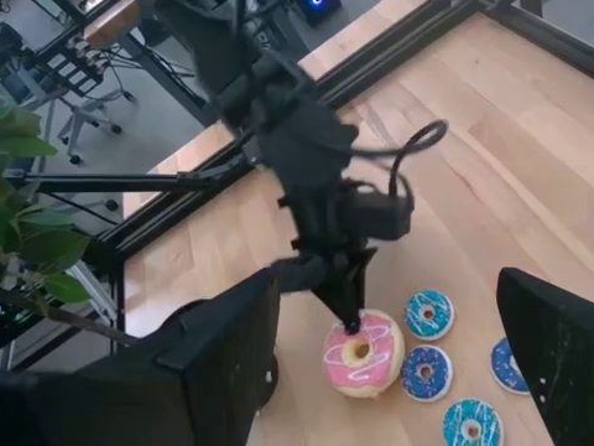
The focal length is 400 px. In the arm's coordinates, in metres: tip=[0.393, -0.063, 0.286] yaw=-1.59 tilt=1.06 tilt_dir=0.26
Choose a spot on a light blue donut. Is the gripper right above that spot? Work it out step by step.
Light blue donut: pixel (430, 328)
Going straight down, the gripper lands at: (529, 437)
Gap right in the image ≈ -0.068 m
Gap up in the image ≈ 0.096 m
Image right, in the arm's axes = (cos(yaw), sin(yaw)) = (cos(-1.59), sin(-1.59)) = (-0.019, -1.000)
Image up, in the arm's axes = (-sin(yaw), cos(yaw)) = (1.000, -0.019)
Move = gap right × image right + gap up × image up = -0.068 × (-0.019, -1.000) + 0.096 × (1.000, -0.019) = (0.097, 0.066) m
New position = tip + move = (0.393, -0.063) + (0.097, 0.066) = (0.490, 0.003) m
Distance to move = √(0.097² + 0.066²) = 0.117 m
Lined up (within 0.02 m)? 0.117 ≥ 0.02, so no
